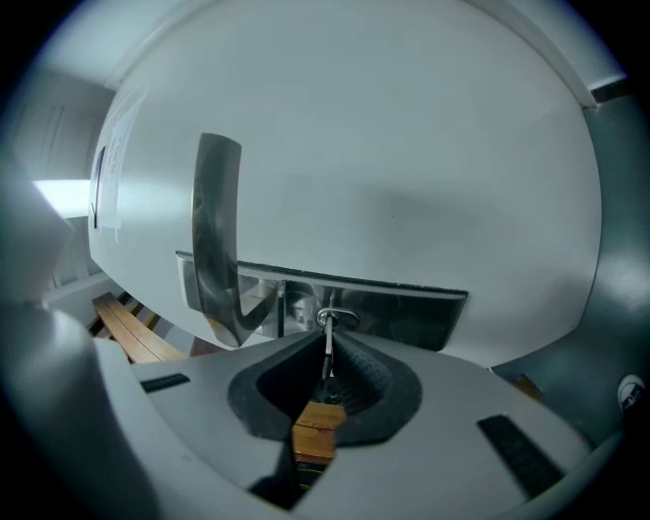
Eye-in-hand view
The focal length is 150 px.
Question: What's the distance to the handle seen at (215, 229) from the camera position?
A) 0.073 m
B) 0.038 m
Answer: A

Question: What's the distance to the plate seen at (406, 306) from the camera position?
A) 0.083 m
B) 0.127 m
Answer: B

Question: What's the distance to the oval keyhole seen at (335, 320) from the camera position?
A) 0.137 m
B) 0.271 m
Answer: A

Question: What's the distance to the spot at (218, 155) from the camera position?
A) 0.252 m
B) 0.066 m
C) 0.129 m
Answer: B

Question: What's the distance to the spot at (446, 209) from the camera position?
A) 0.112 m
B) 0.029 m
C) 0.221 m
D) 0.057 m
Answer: A

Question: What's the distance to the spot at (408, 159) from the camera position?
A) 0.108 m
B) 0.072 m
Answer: A

